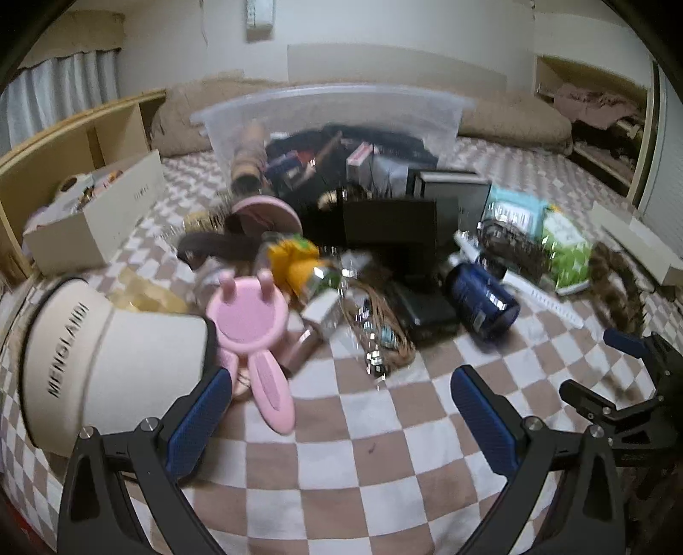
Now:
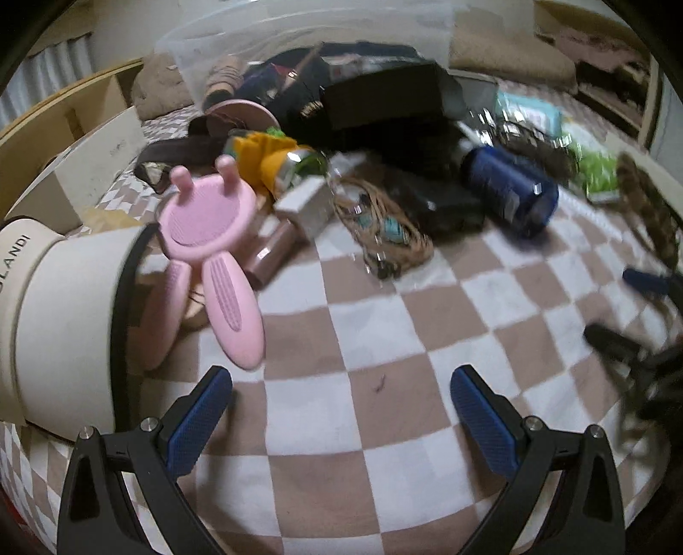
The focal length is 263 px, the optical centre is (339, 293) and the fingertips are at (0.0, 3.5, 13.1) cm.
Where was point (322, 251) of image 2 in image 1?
[335, 350]
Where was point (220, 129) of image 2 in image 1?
[253, 229]
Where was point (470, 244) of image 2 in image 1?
[444, 348]
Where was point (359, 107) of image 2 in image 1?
[370, 228]
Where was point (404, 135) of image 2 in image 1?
[404, 245]
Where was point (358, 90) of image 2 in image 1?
[371, 212]
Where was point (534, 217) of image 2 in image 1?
[498, 325]
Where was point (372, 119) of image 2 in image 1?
[380, 239]
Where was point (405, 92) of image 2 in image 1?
[408, 223]
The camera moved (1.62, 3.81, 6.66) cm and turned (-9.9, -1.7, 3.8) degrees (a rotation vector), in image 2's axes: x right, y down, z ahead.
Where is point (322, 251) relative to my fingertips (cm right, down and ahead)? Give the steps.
Same point in image 1: (335, 350)
Lens distortion: small
With the camera's turn undone = (335, 350) rotated by (9.9, 1.7, -3.8) degrees = (345, 304)
Shift in y = 304 - 251 = 53 px
Pixels from centre = 304 - 293 = 11 px
Depth = (focal length × move down - pixels from centre × move ahead) / shift = (263 × 3.81 - 11 × 6.66) / 53 = (1002.03 - 73.26) / 53 = 928.77 / 53 = 17.5 cm
Right of the camera = (x - centre x) × depth / focal length = (322 - 339) × 17.5 / 263 = -1.1 cm
Down from the camera = (y - centre y) × depth / focal length = (251 - 293) × 17.5 / 263 = -2.8 cm
Offset = (right, down, depth) - fingertips = (-1.1, -2.8, 17.5) - (0.0, 3.5, 13.1) = (-1.1, -6.3, 4.4) cm
Between the fingers? no
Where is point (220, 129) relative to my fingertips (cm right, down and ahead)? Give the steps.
Same point in image 1: (253, 229)
Lens distortion: too large to triangulate
Estimated depth ≈ 18.2 cm
Right of the camera ≈ -10.6 cm
Down from the camera ≈ -14.5 cm
Offset = (right, down, depth) - fingertips = (-10.6, -14.5, 18.2) - (0.0, 3.5, 13.1) = (-10.6, -18.0, 5.1) cm
Between the fingers? no
